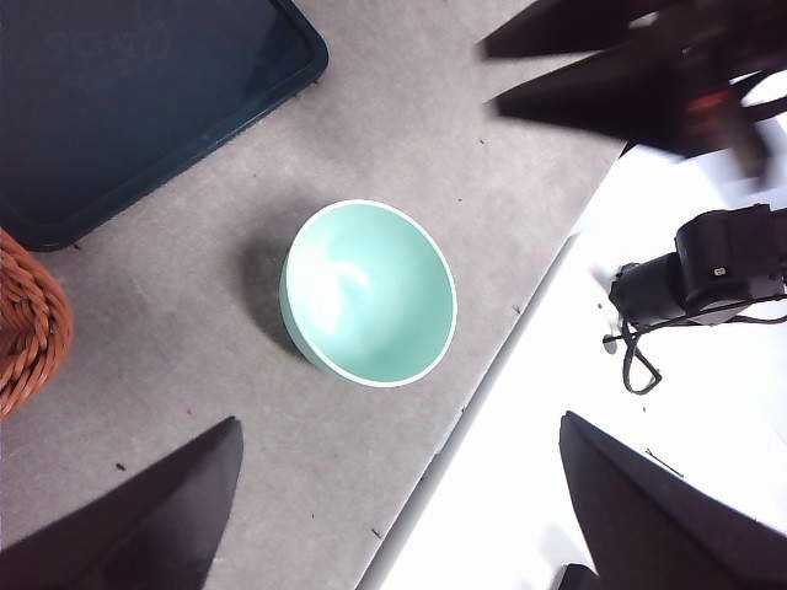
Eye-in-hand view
Input: How much do the fingers need to go left or right to get in line with the black tray located at (121, 92)? No need to be exact. Tell me briefly.
Output: Best guess: 173 mm to the left.
Input: how much to nudge the hand left or right for the basket located at (37, 318)
No need to be exact. Tell me briefly.
Output: About 158 mm to the left, I think.
Input: Robot, how far forward along the gripper's axis is the black tray located at (121, 92) from your fingertips? No need to be exact. Tell me briefly.
Output: Around 260 mm forward.
Input: What is the projected distance from the fingertips to the basket located at (37, 318) along the approach direction? No need to be exact. Tell me briefly.
Output: The basket located at (37, 318) is 117 mm ahead.
Input: Up-down offset from the TCP line to the black tray located at (121, 92), per the wrist camera? No need to be exact. Tell me briefly.
Output: A correction of 67 mm up.
